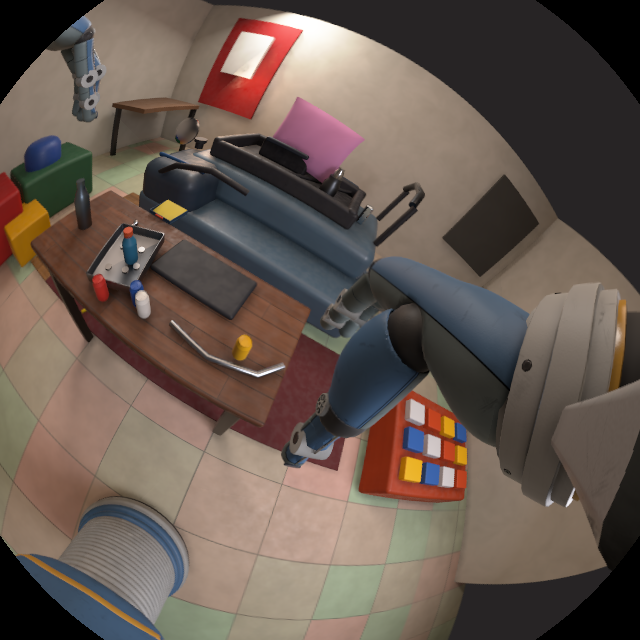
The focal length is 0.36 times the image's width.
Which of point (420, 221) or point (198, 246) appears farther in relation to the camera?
point (420, 221)

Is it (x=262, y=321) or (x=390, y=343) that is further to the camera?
(x=262, y=321)

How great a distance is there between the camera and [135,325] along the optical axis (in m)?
0.527

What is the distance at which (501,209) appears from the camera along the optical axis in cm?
229.7

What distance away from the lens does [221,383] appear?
1.929 ft

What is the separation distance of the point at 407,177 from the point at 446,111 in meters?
1.140

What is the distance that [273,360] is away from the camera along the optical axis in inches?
28.09

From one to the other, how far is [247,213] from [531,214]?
3.743 m

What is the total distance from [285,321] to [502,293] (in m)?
3.565

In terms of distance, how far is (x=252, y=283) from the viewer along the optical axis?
2.656 feet

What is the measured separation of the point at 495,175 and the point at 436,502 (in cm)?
390.7

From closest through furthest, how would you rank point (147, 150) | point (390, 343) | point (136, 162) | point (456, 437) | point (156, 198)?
point (390, 343) → point (156, 198) → point (456, 437) → point (136, 162) → point (147, 150)

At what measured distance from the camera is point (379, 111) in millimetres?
2022

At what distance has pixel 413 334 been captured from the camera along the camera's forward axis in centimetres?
10.5

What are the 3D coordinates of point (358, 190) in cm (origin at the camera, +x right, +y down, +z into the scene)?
(38.3, -129.0, 204.9)

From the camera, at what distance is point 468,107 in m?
1.591

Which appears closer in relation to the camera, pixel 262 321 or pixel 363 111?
pixel 262 321

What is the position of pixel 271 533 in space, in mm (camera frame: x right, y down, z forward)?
(-281, 1235, 922)

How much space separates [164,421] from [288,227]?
1.559 metres

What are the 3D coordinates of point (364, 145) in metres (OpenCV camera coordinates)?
(0.583, -2.286, 2.411)

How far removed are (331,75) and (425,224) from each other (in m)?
2.501

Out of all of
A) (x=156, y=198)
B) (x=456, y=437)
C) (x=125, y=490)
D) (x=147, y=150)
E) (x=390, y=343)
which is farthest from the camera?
(x=147, y=150)

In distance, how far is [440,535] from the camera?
4.264 ft
